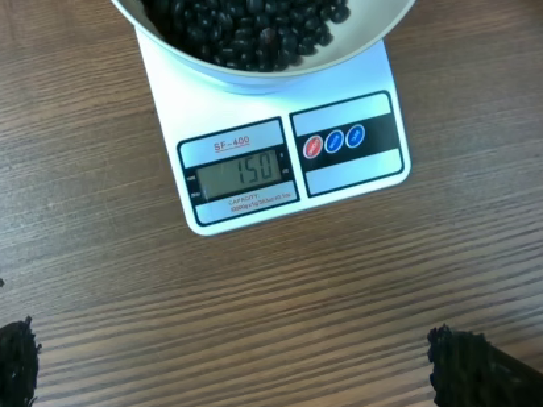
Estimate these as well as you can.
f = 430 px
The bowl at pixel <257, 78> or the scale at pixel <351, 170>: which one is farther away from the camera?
The scale.

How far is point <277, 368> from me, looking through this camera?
0.292 m.

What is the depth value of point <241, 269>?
0.288 m.

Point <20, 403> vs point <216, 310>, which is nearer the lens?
Point <20, 403>.

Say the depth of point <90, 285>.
0.274 m.

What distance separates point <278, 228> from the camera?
0.292 m.

